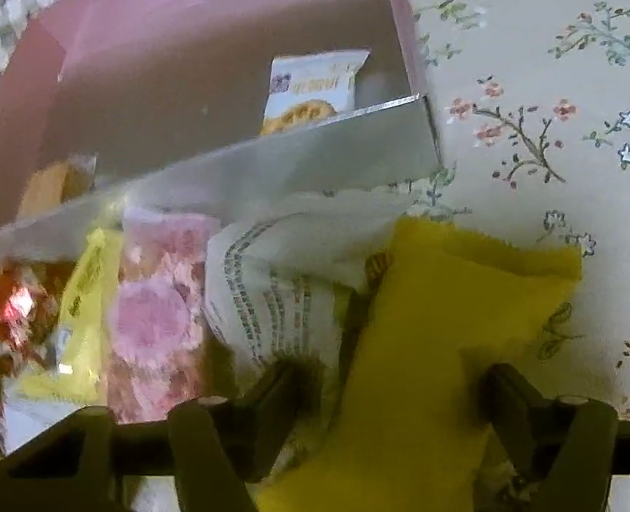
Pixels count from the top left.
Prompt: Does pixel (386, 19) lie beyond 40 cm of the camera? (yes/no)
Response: no

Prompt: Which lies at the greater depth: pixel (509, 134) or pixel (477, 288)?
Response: pixel (509, 134)

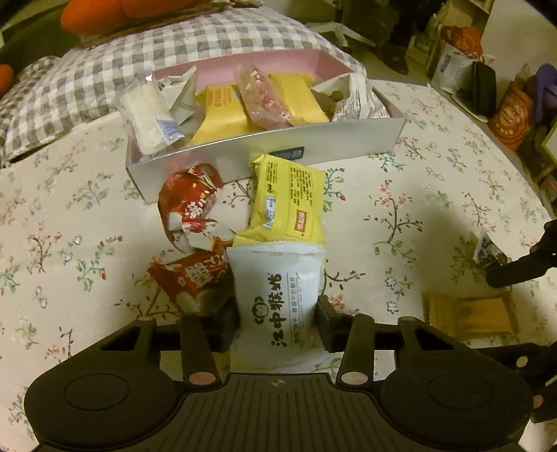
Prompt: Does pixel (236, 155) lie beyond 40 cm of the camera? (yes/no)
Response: no

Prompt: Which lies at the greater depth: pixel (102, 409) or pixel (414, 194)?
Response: pixel (414, 194)

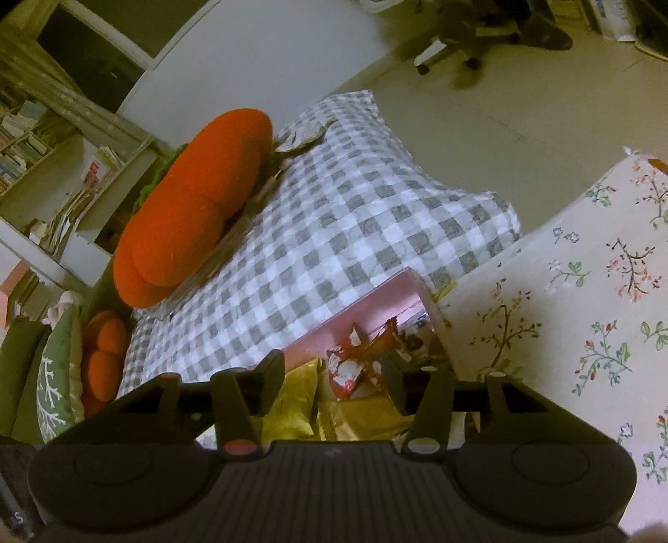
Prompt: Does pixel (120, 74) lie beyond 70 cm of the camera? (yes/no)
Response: yes

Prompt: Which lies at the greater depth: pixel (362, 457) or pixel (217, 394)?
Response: pixel (217, 394)

